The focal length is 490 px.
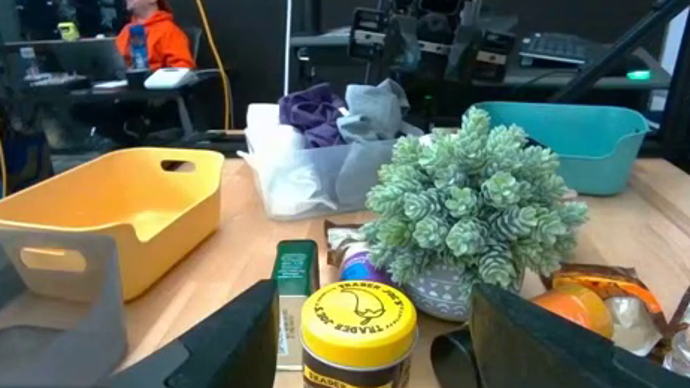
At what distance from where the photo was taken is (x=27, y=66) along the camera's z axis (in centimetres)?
264.3

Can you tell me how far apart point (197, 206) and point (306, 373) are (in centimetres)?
30.5

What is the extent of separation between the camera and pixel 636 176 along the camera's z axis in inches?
25.57

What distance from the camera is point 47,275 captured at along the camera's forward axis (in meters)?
0.37

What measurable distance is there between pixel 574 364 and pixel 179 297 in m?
0.39

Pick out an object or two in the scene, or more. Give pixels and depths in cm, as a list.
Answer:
- yellow-lidded jar (357, 381): 19.0 cm

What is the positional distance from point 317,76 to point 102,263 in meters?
0.88

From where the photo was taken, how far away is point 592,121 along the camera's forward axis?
2.115 ft

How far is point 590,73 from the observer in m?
0.70

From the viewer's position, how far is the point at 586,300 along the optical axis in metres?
0.31

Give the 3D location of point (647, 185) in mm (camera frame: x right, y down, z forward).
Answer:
(372, -9, 615)

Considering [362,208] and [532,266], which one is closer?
[532,266]

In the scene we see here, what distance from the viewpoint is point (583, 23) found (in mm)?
2838

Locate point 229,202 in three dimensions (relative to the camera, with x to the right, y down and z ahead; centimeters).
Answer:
(-14.6, 1.1, 60.0)

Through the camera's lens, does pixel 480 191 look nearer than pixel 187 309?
Yes

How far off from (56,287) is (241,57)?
2412mm

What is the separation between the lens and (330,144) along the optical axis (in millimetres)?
547

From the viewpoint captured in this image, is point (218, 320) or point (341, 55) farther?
point (341, 55)
